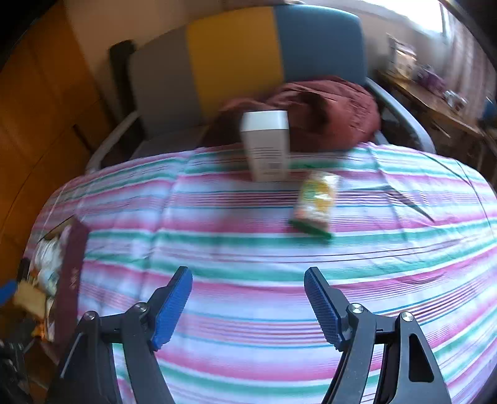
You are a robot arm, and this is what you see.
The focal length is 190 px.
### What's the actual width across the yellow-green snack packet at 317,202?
roughly 1.9 in

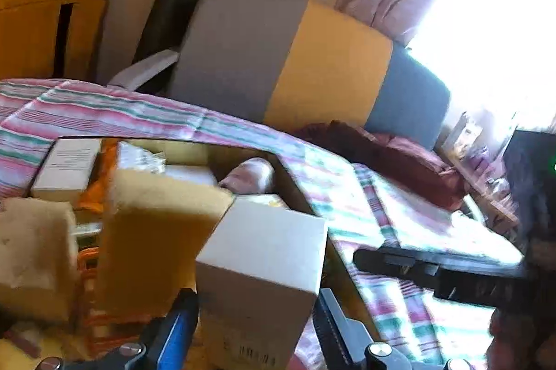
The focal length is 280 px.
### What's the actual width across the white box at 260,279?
roughly 1.8 in

